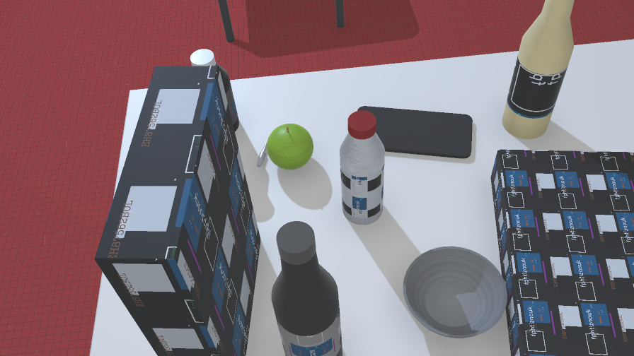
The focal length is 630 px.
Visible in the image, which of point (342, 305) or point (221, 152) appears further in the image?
point (342, 305)

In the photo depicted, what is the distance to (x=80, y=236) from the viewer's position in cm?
167.8

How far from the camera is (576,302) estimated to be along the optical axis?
627mm

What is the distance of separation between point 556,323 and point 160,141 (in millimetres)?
415

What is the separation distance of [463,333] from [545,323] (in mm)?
85

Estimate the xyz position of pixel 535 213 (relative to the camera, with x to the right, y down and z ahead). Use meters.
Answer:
(0.242, 0.040, 0.696)

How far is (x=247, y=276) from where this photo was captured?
2.224ft

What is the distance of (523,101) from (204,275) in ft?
1.595

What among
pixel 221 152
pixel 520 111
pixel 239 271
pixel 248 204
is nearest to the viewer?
pixel 221 152

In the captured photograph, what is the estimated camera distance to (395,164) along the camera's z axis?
0.825m

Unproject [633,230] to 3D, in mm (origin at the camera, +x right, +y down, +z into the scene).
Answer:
(340, 57, 675)

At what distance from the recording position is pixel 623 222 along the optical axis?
68.2 centimetres

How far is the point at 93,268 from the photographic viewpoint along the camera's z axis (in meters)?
1.614

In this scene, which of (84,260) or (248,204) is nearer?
(248,204)

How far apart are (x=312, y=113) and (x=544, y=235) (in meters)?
0.364

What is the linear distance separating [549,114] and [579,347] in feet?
1.072

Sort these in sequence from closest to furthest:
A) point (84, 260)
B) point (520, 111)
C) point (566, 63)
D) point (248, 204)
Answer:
point (248, 204)
point (566, 63)
point (520, 111)
point (84, 260)

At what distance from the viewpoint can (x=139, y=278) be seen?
448 mm

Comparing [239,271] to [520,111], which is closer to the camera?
[239,271]

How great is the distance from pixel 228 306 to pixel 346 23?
5.647 ft

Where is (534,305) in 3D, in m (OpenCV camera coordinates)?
(0.218, 0.128, 0.628)

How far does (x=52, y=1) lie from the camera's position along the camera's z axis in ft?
7.724

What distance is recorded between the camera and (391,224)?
0.766 m
